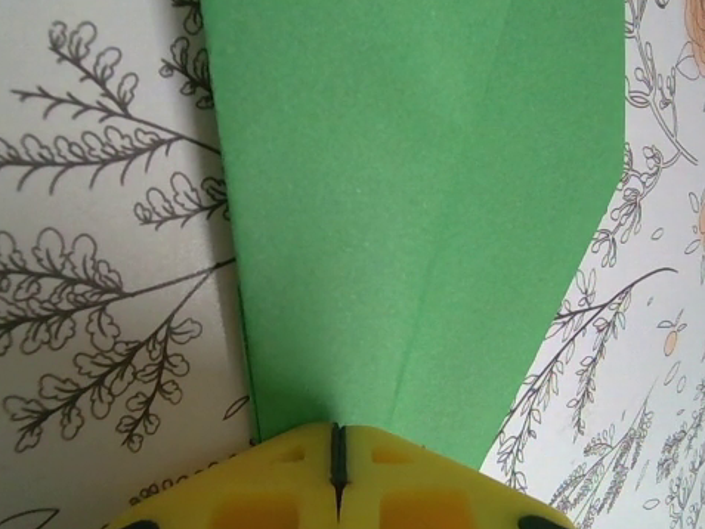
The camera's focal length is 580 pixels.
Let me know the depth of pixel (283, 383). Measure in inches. 3.4
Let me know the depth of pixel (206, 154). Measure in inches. 2.9
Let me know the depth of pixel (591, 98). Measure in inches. 4.8
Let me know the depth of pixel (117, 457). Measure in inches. 2.9
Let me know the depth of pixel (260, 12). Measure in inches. 2.7
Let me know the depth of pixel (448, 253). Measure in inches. 4.1
